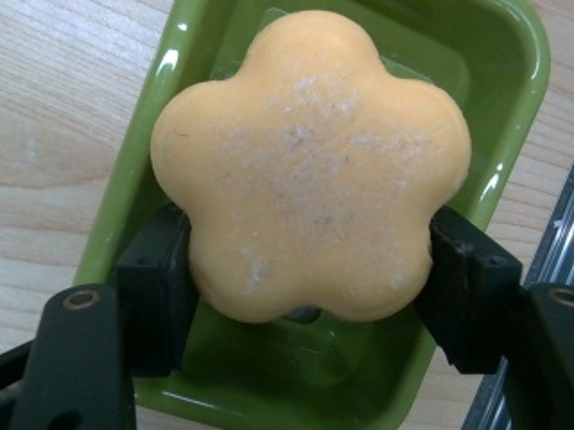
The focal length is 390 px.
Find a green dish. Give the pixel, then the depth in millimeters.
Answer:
(257, 371), 121 millimeters

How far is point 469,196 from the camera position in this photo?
11.6 cm

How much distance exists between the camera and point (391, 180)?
74 millimetres

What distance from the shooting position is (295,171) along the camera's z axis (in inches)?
2.87

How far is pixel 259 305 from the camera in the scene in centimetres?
7.9

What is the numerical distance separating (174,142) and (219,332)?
75mm

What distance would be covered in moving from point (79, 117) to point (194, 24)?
0.051 metres

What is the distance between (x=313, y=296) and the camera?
7.8 centimetres

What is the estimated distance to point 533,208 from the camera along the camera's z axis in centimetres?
14.3

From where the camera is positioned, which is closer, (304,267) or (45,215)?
(304,267)

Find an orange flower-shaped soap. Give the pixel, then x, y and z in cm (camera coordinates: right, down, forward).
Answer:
(313, 162), at (0.5, -1.0, 7.3)

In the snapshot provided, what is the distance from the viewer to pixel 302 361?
0.129 m

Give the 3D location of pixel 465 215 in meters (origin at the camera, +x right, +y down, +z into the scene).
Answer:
(0.052, 0.000, 0.115)

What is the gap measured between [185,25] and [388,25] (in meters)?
0.065

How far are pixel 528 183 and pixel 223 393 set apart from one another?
12.6cm

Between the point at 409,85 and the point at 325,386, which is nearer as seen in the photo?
the point at 409,85

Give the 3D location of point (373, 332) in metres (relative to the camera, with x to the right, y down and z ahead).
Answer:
(0.028, 0.038, 0.126)

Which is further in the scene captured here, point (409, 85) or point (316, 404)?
point (316, 404)

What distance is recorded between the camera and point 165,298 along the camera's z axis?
69 millimetres
